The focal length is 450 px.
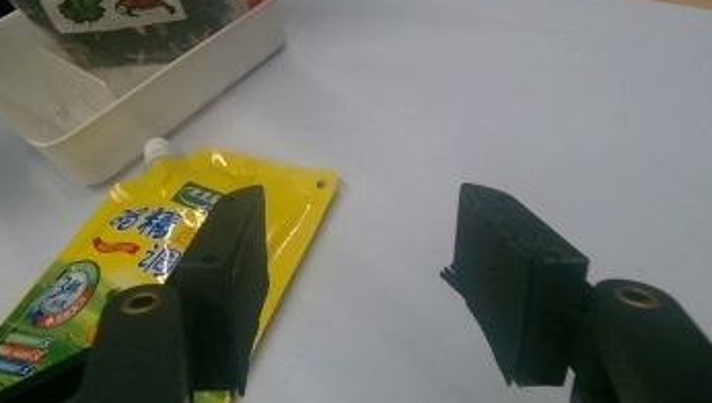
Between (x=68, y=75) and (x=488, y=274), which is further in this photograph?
(x=68, y=75)

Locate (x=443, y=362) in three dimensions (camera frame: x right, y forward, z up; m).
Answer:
(0.038, 0.200, -0.070)

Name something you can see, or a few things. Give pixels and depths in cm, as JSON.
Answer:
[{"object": "pouch", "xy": [147, 247], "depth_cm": 24.4}]

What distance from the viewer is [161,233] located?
249mm

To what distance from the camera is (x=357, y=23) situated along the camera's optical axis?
394 mm

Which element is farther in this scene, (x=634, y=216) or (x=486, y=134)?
(x=486, y=134)

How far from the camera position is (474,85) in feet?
1.027

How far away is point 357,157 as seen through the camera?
0.948 feet

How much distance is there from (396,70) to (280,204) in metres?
0.146

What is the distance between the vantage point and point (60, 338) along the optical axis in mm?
215

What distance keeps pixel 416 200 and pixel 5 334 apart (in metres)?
0.233

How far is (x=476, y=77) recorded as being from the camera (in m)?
0.319

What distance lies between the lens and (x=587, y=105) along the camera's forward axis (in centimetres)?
28.1

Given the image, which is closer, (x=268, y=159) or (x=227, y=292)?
(x=227, y=292)

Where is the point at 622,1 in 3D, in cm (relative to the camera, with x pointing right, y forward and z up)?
(19.9, 34.2, 15.1)

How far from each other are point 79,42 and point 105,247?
185mm

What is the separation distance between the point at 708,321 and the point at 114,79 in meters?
0.416

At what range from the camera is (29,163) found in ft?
1.146
